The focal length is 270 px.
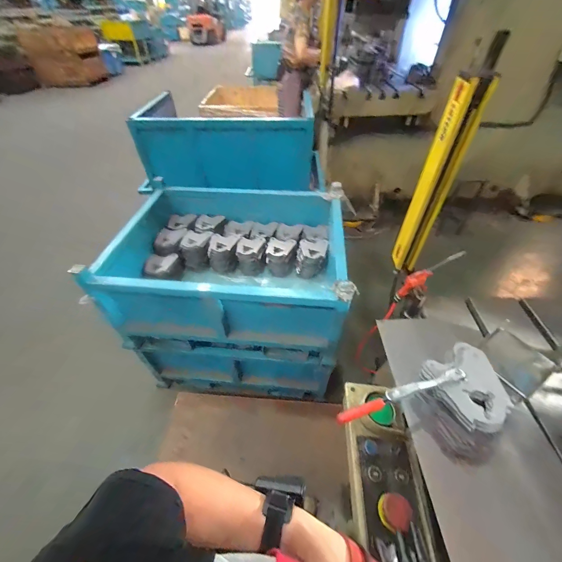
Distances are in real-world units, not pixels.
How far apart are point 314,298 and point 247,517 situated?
613 mm

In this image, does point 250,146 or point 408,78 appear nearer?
point 250,146

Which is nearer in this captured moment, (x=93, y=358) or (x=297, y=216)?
(x=93, y=358)

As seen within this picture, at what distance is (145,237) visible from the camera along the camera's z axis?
1.24 meters

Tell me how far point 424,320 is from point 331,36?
5.689ft

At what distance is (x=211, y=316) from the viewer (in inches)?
46.57

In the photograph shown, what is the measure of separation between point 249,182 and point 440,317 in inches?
52.07

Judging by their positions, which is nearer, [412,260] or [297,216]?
[412,260]

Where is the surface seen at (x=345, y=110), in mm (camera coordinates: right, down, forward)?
(475, -1252, 1956)

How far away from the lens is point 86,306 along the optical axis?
0.99 meters

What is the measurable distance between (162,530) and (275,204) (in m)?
1.33

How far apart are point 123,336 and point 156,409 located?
45.7 centimetres

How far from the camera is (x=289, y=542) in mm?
307

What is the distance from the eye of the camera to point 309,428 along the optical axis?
1.28 meters

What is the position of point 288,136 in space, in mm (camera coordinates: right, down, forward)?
(44, -824, 1523)

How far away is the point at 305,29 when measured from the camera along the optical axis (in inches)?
73.60

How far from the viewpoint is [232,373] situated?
1.36m

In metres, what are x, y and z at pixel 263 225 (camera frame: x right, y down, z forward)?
(-0.095, -0.297, 1.424)

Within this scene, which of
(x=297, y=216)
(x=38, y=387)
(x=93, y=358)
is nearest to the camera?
(x=38, y=387)

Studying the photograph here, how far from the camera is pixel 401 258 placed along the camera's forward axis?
2.623 feet

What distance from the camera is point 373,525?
1.687 feet

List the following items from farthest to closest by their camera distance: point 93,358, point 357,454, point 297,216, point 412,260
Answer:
point 297,216 > point 93,358 > point 412,260 > point 357,454

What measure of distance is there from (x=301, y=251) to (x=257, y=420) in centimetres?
86.8
